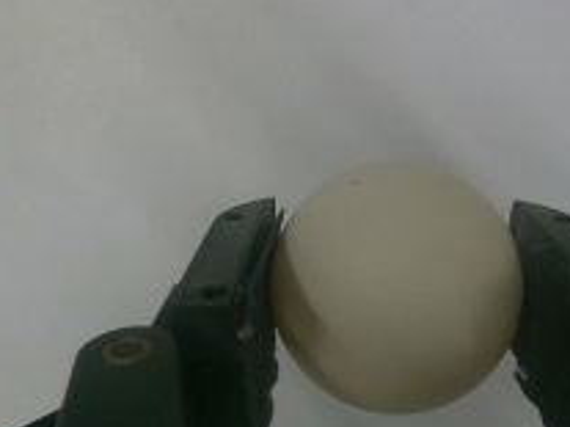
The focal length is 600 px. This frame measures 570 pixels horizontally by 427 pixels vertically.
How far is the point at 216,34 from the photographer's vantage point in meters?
0.203

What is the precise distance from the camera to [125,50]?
201mm

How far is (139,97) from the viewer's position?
0.197 meters

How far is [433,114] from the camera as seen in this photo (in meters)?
0.198

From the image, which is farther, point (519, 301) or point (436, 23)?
point (436, 23)

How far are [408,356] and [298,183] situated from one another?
11.5cm

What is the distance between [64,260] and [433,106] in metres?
0.127

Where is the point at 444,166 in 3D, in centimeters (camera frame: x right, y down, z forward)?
(5.3, -1.5, 19.4)

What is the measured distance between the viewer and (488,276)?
0.085m

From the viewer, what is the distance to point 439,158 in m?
0.195

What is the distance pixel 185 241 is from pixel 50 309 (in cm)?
4.4

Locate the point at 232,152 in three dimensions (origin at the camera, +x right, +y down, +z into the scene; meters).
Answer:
(-0.016, -0.019, 0.194)

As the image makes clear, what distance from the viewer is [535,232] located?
92 millimetres

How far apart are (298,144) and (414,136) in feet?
0.127

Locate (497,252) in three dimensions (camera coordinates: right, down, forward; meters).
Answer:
(0.032, 0.006, 0.088)

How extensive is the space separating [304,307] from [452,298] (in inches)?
0.84

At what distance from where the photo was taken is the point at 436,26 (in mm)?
206

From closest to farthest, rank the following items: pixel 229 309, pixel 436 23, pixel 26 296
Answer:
1. pixel 229 309
2. pixel 26 296
3. pixel 436 23

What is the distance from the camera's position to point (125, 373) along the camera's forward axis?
6.9 centimetres

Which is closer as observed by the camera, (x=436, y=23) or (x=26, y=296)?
(x=26, y=296)

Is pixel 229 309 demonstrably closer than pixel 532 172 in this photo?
Yes

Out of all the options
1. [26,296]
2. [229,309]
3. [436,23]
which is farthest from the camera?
[436,23]

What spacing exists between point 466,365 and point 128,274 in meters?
0.125
